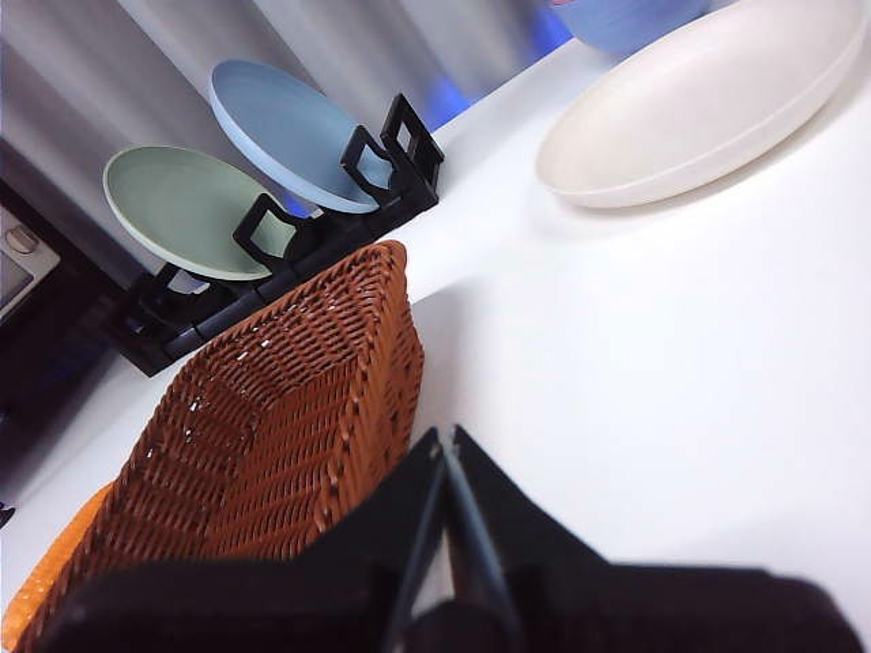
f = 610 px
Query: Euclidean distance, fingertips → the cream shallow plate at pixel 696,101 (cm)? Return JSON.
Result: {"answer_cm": 39}
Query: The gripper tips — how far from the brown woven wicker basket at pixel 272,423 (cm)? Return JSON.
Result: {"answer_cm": 32}
